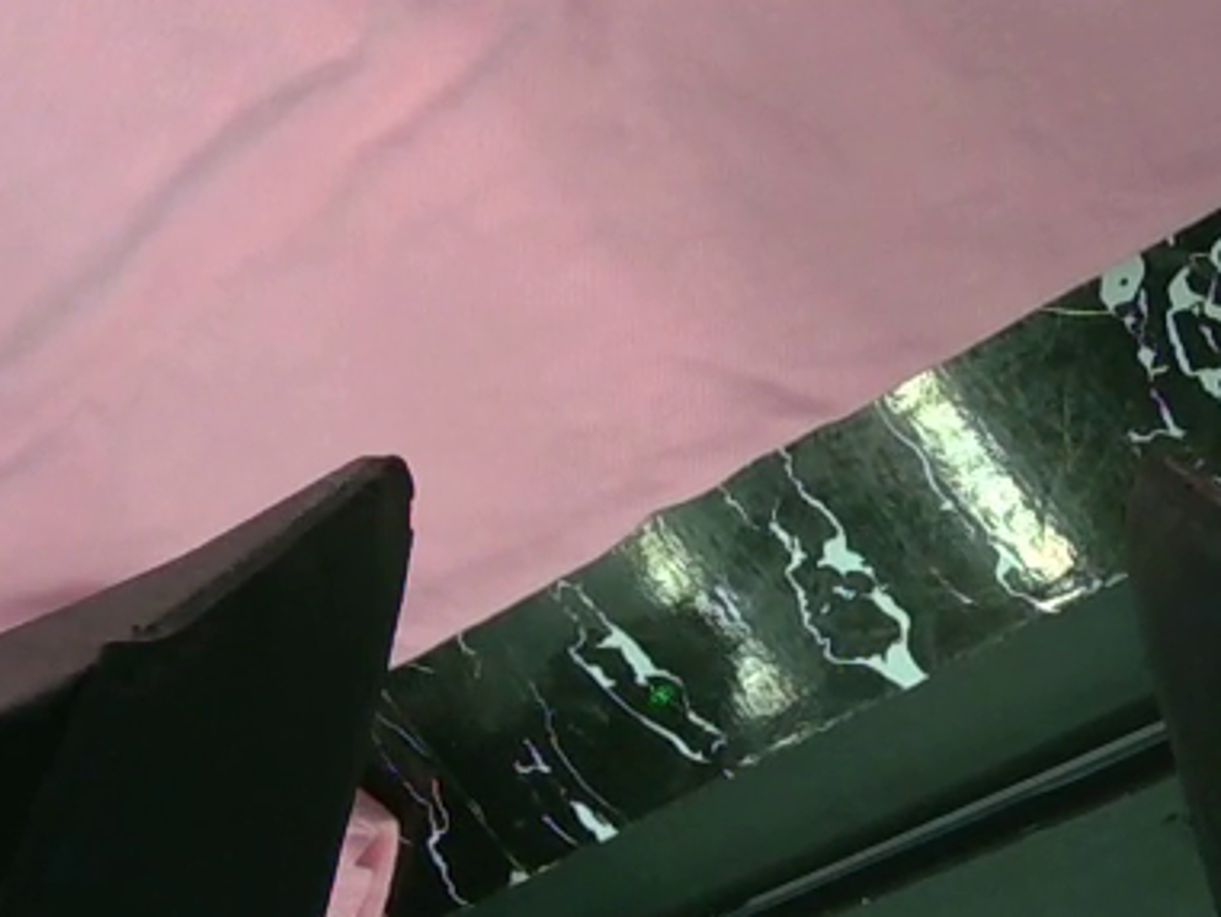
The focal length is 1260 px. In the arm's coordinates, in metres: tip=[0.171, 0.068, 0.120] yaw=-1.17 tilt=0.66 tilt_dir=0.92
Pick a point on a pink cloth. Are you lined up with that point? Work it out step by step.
Pink cloth: at (527, 20)
Spot straight below the gripper: (974, 268)
Error right in the image ≈ -0.097 m
Error up in the image ≈ 0.046 m
Image right, in the arm's axes = (cos(yaw), sin(yaw)) = (cos(-1.17), sin(-1.17)) = (0.390, -0.921)
Image up, in the arm's axes = (-sin(yaw), cos(yaw)) = (0.921, 0.390)
Move = error right × image right + error up × image up = -0.097 × (0.390, -0.921) + 0.046 × (0.921, 0.390) = (0.005, 0.107) m
Target = tip + move = (0.171, 0.068) + (0.005, 0.107) = (0.176, 0.175) m
Distance to move = √(0.005² + 0.107²) = 0.107 m
Lined up (within 0.02 m)? 0.107 ≥ 0.02, so no
